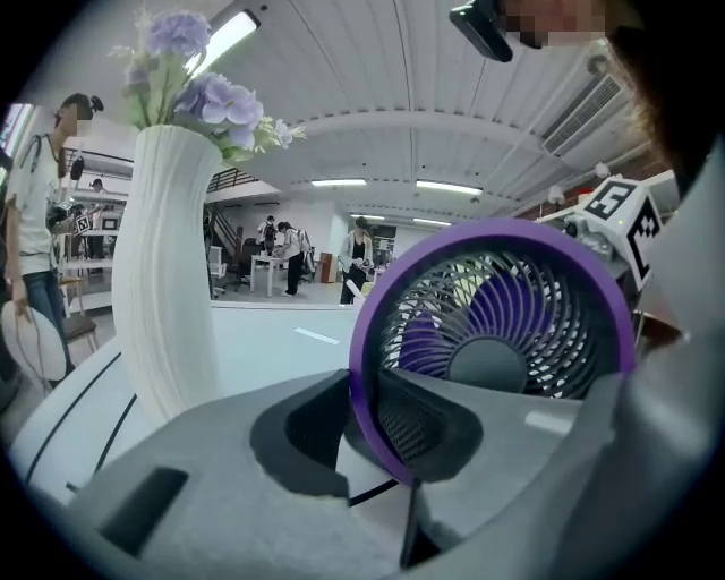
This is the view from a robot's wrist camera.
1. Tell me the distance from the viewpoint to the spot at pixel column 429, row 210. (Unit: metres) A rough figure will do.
4.5
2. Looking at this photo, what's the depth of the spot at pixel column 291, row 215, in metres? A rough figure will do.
4.5
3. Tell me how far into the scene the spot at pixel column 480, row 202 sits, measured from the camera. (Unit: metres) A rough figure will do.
3.5
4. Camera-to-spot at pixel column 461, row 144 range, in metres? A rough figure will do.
1.9
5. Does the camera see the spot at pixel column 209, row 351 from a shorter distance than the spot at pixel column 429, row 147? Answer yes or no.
Yes
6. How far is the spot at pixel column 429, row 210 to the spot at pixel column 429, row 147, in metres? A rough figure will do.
2.5
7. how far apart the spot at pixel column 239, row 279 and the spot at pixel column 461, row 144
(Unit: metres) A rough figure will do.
4.7
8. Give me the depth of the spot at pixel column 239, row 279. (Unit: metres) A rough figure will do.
3.1
